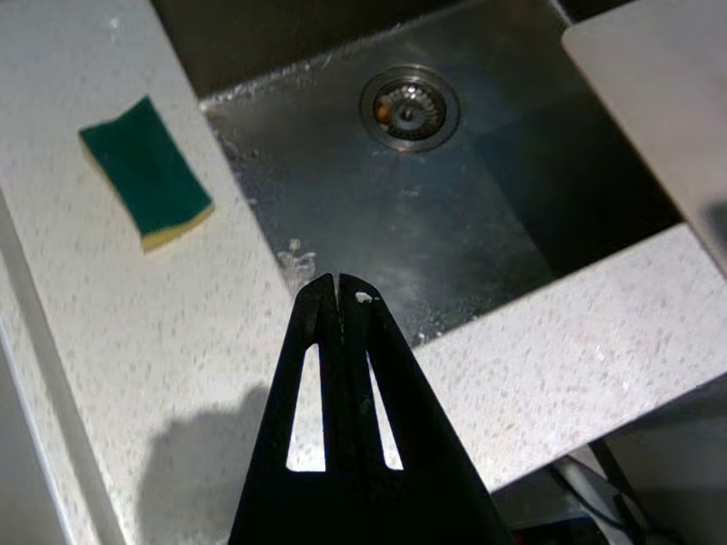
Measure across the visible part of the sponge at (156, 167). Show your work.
Physical span ≈ 5.1 cm
Edge pixels: (116, 190), (180, 154)
Span in pixels = √((180 - 116)² + (190 - 154)²) = 73 px
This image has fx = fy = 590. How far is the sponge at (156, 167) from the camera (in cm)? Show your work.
Depth = focal length × physical span / span in pixels = 590 × 5.1 / 73 = 41.2 cm
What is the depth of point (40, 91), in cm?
44.3
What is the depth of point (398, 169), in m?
0.706
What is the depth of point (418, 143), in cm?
71.7
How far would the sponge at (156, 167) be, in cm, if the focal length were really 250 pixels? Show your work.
Depth = focal length × physical span / span in pixels = 250 × 5.1 / 73 = 17.5 cm
